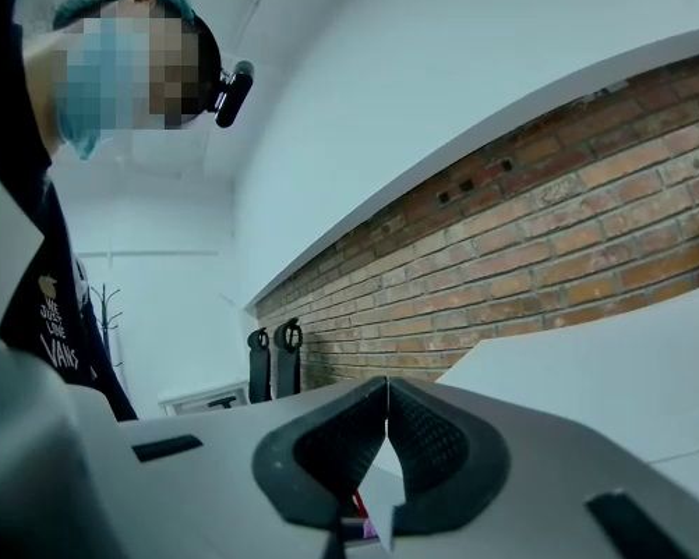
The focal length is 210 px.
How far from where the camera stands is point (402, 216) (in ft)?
2.206

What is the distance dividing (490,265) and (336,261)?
0.676 metres

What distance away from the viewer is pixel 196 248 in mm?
2174

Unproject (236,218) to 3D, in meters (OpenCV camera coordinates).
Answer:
(-1.361, -0.716, 2.376)

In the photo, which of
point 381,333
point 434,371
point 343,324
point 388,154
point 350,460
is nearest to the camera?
point 350,460

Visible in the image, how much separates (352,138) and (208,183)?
2600 millimetres

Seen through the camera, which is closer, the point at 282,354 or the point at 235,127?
the point at 282,354

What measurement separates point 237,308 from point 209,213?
1184 millimetres

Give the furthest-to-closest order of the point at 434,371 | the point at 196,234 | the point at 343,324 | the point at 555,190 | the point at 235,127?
the point at 196,234 → the point at 235,127 → the point at 343,324 → the point at 434,371 → the point at 555,190

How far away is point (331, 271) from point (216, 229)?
2074 mm

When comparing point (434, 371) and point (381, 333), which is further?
point (381, 333)

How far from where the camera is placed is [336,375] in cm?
107.0

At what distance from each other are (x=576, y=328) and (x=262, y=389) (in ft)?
6.108

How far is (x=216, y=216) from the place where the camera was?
2.371 metres

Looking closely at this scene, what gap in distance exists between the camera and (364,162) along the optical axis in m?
0.605

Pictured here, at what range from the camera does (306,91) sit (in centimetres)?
95.3

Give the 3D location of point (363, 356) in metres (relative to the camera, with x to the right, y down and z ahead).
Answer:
(0.055, 0.332, 0.883)

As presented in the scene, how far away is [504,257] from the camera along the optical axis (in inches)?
16.74

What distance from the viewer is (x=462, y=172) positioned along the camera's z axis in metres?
0.490

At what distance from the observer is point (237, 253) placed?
228.9cm

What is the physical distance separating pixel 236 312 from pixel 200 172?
1.755 metres

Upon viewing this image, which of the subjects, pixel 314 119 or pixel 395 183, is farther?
pixel 314 119

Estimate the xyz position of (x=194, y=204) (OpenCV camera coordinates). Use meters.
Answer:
(-1.882, -0.876, 2.229)
